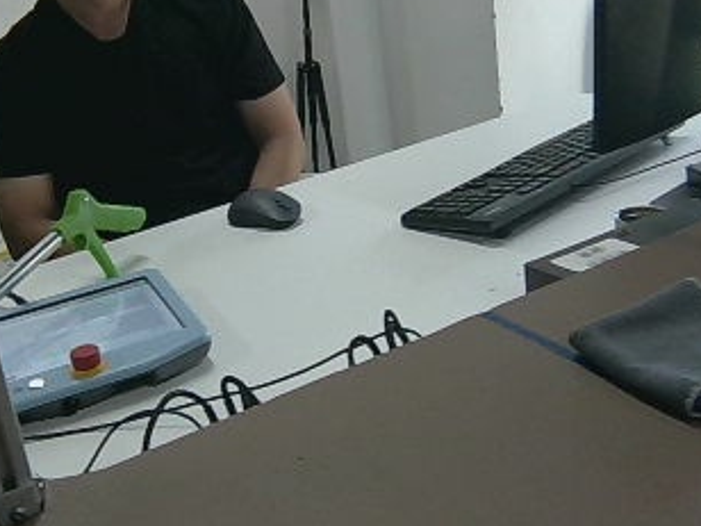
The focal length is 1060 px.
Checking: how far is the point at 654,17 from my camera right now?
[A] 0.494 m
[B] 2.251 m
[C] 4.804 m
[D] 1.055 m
D
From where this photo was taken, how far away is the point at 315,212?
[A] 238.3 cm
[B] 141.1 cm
B
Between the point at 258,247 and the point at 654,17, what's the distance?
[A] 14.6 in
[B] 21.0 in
B
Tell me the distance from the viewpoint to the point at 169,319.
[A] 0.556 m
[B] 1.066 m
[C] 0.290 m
B
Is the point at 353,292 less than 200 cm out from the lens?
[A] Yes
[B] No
A
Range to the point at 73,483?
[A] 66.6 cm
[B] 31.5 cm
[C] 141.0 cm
A
